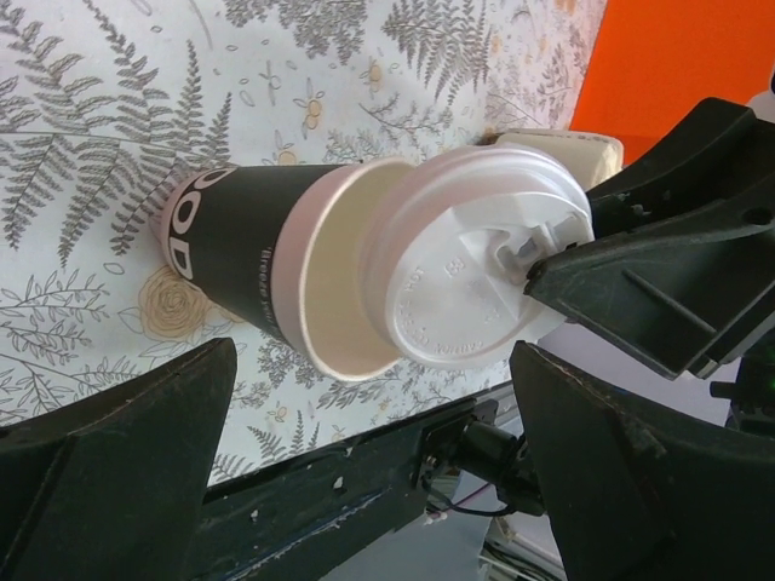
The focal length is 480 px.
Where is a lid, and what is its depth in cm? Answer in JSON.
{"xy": [458, 233], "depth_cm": 14.5}
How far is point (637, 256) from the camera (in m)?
0.160
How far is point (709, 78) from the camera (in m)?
0.571
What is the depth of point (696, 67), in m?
0.578
